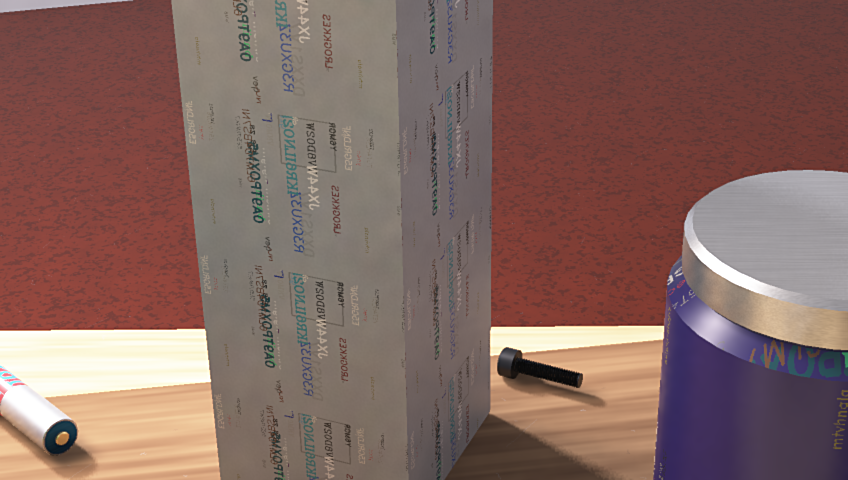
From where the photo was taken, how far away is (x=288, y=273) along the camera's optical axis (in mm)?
439

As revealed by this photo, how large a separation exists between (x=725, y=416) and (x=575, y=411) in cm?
15.6

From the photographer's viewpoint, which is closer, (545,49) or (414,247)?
(414,247)

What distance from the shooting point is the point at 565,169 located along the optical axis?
275.2 centimetres

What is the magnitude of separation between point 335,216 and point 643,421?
0.161 meters

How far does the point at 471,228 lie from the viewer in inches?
18.57

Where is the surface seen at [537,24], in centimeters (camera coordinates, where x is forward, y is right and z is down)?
(348.7, 27.6, -52.4)

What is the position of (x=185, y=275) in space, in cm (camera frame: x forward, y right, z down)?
(240.7, -40.1, 6.0)

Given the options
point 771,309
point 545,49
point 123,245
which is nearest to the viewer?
point 771,309

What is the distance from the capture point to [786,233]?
1.244 feet

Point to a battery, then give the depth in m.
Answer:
[35, 415], 0.506 m

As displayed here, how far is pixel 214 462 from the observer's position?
1.649 feet

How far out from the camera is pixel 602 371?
0.550m

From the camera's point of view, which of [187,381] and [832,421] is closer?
[832,421]

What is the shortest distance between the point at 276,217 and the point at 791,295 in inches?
6.21

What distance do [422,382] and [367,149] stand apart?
8.6 centimetres

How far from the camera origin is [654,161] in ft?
9.112

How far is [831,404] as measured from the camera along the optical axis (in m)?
0.356
